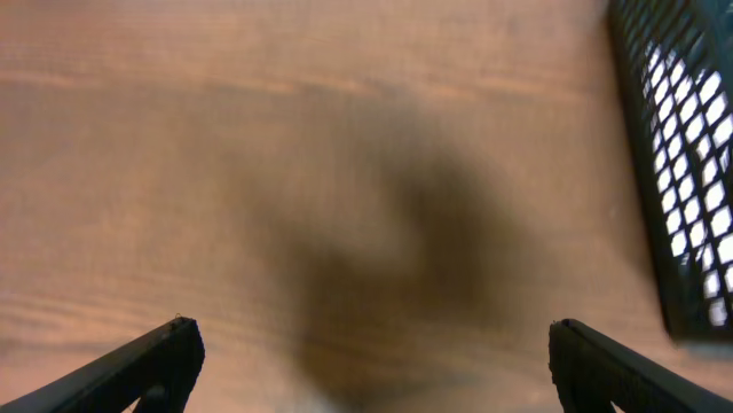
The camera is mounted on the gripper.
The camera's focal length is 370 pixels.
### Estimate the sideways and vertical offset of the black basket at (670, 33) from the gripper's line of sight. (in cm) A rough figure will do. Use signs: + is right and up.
(+16, +7)

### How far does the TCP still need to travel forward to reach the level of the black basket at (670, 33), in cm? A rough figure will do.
15

